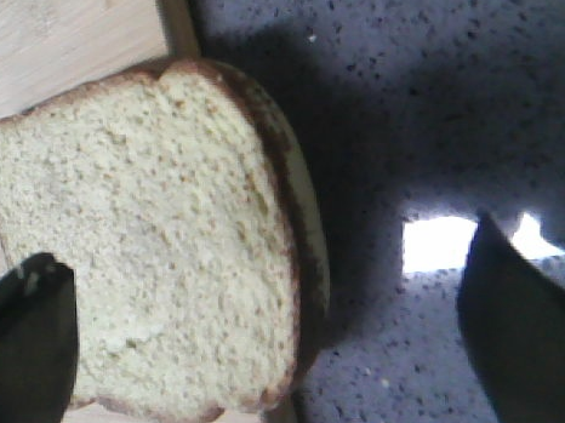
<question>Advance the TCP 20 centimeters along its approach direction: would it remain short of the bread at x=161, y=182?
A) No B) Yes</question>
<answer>A</answer>
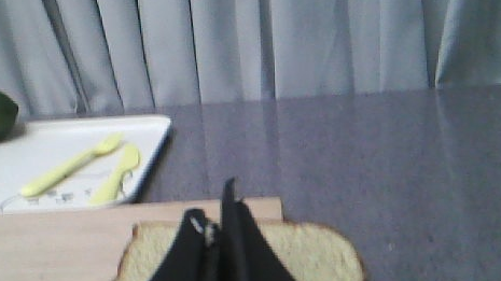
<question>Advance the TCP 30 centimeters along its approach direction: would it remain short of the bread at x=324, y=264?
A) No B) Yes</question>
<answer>A</answer>
